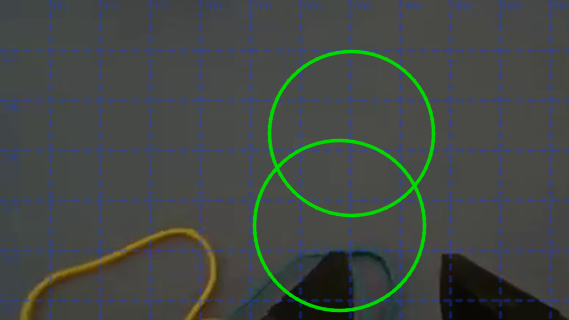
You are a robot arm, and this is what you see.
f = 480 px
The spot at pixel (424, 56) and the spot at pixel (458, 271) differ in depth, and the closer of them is the spot at pixel (458, 271).
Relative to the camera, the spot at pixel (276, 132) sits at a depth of 0.21 m.
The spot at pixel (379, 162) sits 0.21 m from the camera.
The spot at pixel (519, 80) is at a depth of 0.22 m.
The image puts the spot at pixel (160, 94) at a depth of 0.23 m.
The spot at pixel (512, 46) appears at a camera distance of 0.24 m.
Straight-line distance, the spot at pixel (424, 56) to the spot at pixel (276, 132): 0.08 m.
